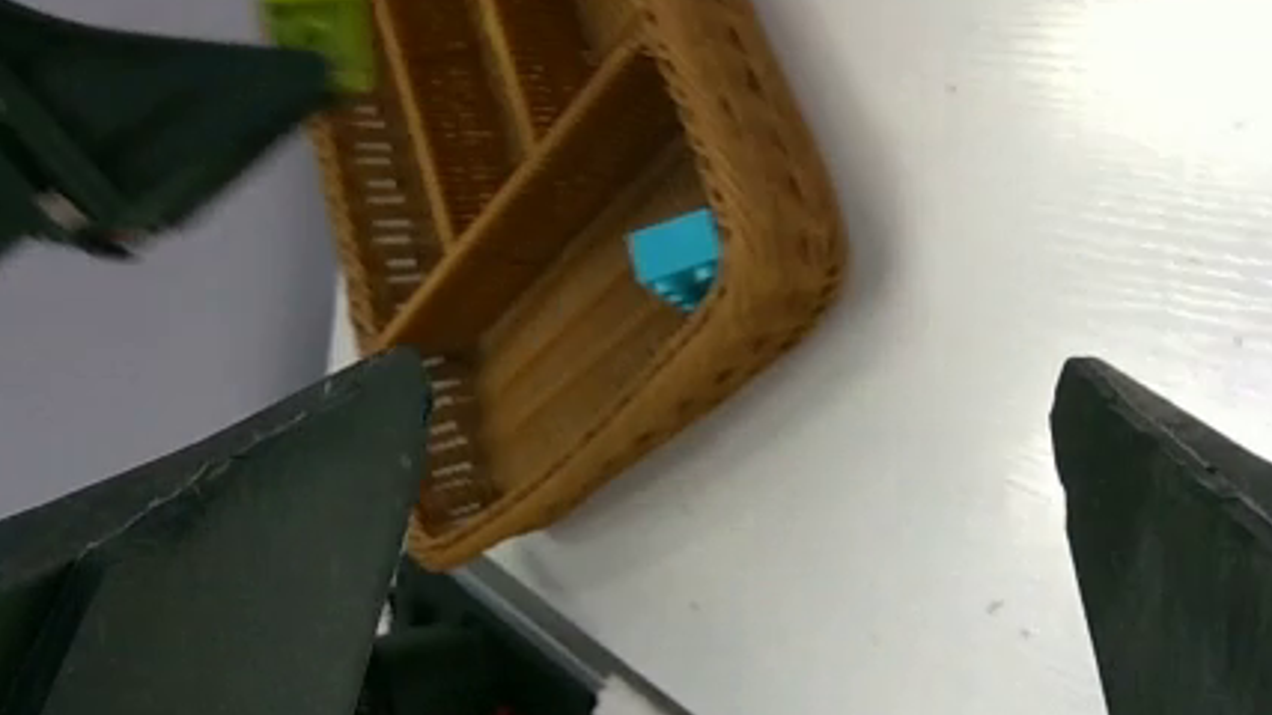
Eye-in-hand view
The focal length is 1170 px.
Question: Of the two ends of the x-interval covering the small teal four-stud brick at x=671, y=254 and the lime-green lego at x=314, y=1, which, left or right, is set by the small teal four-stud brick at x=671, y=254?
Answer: right

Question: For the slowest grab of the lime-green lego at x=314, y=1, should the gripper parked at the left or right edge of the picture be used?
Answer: right

